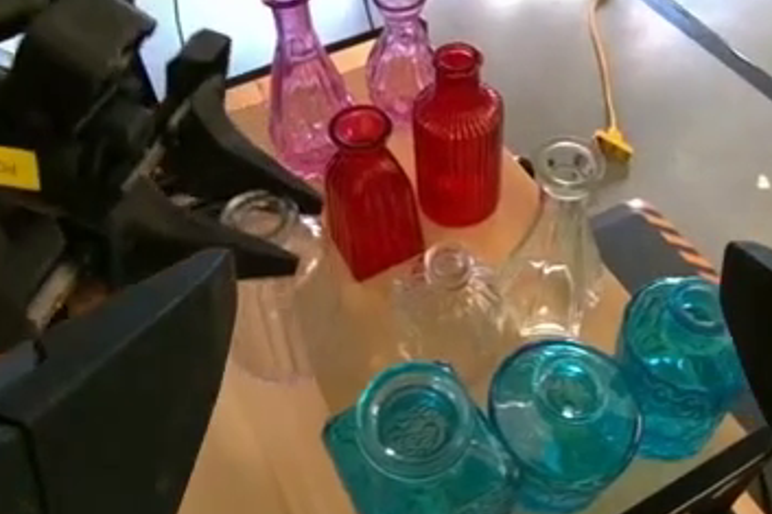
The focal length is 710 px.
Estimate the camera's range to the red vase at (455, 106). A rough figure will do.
Approx. 429 millimetres

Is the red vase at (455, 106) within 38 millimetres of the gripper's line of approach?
No

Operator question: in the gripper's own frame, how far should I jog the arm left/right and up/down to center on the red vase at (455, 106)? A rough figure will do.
14 millimetres to the right, then 68 millimetres down

